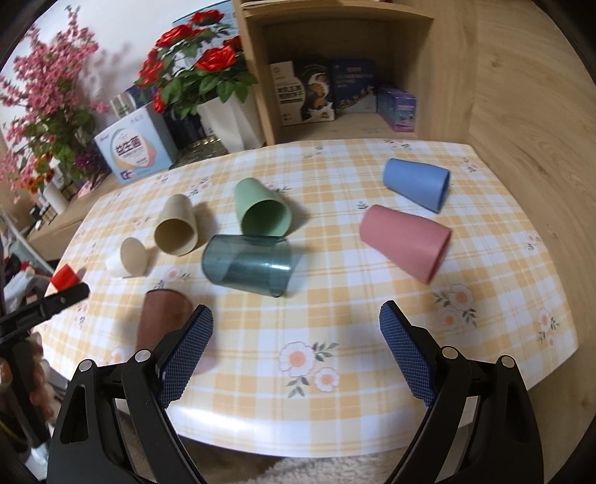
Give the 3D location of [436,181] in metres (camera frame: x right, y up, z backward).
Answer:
(0.210, 0.097, -0.283)

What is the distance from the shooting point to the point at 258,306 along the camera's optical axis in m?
0.273

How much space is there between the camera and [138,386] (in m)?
0.052

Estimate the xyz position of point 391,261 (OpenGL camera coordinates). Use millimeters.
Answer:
(122, -18, -271)

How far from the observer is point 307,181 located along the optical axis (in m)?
0.422

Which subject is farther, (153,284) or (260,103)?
(260,103)

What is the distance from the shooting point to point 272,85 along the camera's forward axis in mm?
544

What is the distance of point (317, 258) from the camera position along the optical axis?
305mm

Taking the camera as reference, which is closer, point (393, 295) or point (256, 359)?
point (256, 359)

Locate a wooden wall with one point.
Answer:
(528, 111)

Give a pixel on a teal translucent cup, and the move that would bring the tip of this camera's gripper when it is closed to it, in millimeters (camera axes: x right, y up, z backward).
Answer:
[247, 264], offset (-51, 18, -112)

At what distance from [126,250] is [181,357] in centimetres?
32.6

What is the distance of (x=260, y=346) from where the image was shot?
24.0 cm

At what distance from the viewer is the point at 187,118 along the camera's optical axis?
66.9 centimetres

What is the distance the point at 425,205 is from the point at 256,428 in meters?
0.382

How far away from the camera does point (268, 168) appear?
476mm

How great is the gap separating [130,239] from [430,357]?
416mm

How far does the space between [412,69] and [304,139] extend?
397 millimetres

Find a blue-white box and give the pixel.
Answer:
(134, 148)

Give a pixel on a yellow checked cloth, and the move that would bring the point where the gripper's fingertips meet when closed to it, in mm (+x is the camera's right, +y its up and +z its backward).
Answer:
[335,298], offset (47, -23, -135)

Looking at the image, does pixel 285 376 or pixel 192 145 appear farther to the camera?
pixel 192 145
